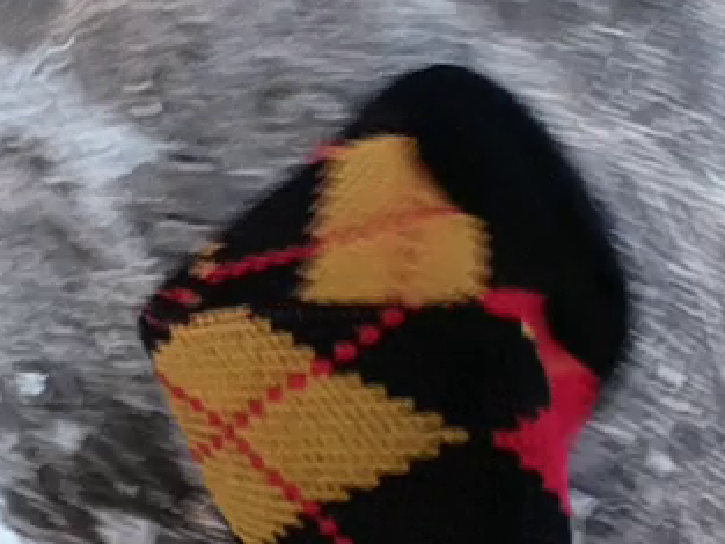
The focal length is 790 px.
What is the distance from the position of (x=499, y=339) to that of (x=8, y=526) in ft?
0.31

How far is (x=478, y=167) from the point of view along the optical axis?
15.7cm

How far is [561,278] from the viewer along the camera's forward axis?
0.16 meters

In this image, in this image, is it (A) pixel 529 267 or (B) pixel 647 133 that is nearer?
(A) pixel 529 267

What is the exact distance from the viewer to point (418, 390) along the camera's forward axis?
0.09m

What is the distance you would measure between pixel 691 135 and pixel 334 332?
13.3cm

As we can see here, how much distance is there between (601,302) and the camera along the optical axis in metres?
0.17

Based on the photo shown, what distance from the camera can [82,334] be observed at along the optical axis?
0.442 feet

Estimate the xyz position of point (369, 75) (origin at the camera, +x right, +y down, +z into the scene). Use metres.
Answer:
(0.001, -0.040, 0.157)

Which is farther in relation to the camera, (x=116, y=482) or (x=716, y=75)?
(x=716, y=75)

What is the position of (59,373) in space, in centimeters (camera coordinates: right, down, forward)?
(-5.4, 1.7, 13.3)

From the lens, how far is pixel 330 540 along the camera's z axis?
8.5 centimetres

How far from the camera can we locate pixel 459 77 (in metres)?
0.16

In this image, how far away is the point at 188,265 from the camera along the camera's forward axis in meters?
0.14

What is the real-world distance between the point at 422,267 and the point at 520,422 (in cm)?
5.3

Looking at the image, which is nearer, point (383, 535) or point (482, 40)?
point (383, 535)

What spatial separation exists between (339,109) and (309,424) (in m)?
0.08

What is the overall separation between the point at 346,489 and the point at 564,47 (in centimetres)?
12.6

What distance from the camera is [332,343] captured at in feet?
0.30

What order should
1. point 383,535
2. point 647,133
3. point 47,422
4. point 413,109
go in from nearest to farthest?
point 383,535 < point 47,422 < point 413,109 < point 647,133

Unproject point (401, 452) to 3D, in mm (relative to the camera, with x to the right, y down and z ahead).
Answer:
(4, 19, 83)

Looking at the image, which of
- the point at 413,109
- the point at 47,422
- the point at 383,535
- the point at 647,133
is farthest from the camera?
the point at 647,133
